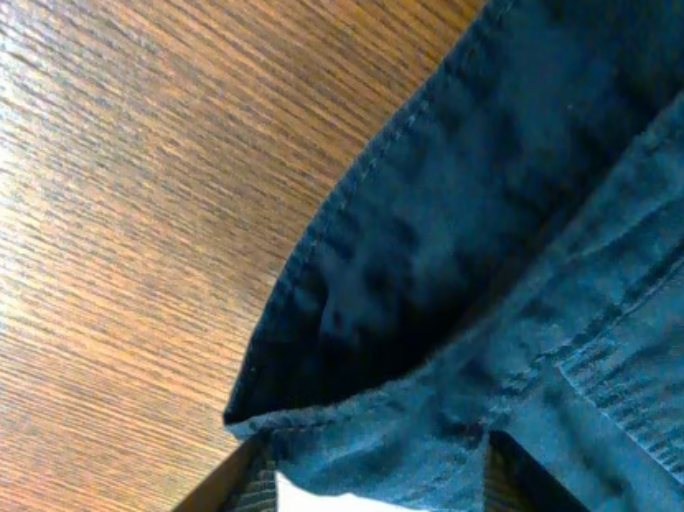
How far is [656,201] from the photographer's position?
0.091 meters

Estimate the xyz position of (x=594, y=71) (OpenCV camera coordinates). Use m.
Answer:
(0.043, -0.031, 0.088)

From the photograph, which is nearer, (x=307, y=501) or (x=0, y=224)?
(x=0, y=224)

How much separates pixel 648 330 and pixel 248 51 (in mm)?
92

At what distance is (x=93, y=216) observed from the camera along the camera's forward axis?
0.110m

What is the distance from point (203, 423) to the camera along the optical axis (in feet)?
0.451

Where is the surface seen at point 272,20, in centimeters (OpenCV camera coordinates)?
(-1.1, -3.9, 9.1)

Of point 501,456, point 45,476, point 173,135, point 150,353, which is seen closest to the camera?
point 501,456

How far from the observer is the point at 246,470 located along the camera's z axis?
0.257 ft

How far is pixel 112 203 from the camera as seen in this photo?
0.355 feet

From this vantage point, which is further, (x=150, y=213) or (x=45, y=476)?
(x=45, y=476)

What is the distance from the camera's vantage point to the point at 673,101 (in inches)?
3.35

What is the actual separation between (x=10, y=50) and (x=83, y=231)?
0.112 ft

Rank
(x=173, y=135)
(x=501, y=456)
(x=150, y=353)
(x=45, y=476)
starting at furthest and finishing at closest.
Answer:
1. (x=45, y=476)
2. (x=150, y=353)
3. (x=173, y=135)
4. (x=501, y=456)

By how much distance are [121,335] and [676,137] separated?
0.119 metres

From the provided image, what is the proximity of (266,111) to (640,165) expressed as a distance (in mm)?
67

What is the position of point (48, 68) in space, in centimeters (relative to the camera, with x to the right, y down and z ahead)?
(-5.0, -3.2, 9.6)

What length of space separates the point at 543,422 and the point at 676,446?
0.036m

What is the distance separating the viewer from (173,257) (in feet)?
0.373

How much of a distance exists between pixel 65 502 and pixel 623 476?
0.493 feet

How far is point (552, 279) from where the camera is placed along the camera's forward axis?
0.318 feet

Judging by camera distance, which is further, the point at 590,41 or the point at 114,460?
the point at 114,460

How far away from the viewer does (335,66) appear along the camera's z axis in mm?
94
